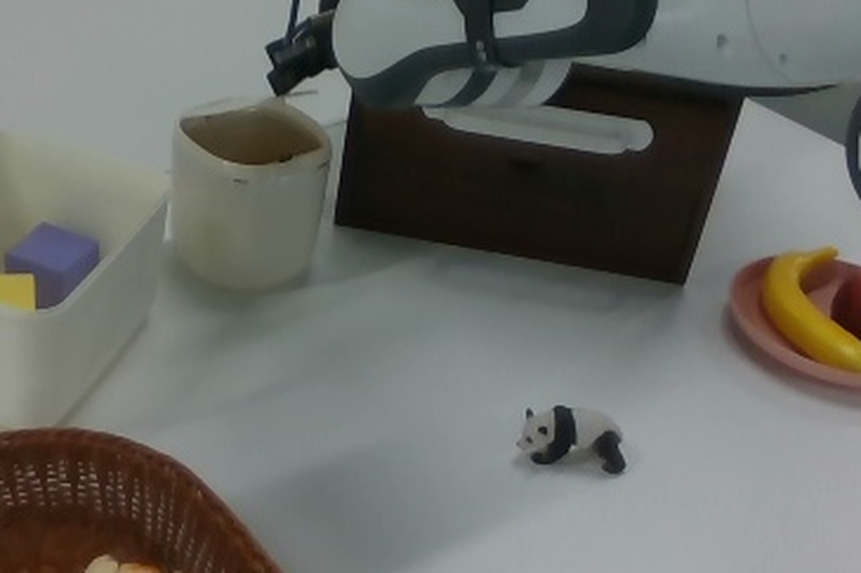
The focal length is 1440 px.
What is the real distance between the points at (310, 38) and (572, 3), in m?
0.364
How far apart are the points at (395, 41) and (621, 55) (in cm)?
15.9
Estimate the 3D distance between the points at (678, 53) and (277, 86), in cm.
49.6
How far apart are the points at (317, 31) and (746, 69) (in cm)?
42.7
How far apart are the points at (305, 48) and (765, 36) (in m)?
0.462
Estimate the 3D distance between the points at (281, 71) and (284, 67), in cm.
0.5
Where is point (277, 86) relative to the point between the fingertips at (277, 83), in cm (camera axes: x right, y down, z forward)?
0.0, 0.5, -2.1
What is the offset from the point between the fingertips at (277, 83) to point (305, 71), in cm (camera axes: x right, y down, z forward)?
2.3, -0.2, -6.1
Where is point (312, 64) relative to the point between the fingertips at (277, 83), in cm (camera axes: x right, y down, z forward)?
2.9, -0.7, -6.4
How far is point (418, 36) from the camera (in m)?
0.910
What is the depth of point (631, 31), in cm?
80.6
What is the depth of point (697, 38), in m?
0.795
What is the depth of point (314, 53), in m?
1.159
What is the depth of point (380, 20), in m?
0.928
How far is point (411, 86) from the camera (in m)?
0.934
